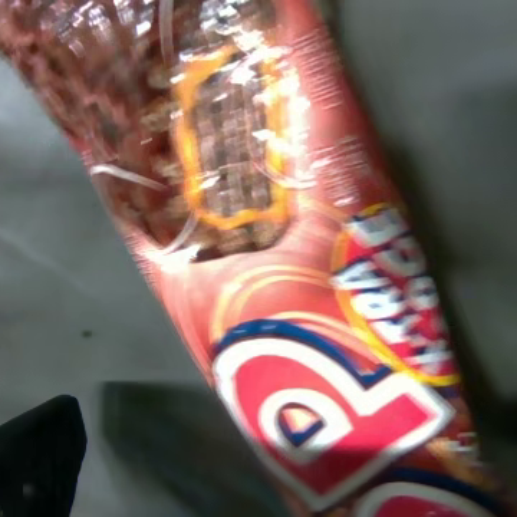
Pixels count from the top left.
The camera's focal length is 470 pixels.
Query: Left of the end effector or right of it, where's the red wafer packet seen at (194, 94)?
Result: left
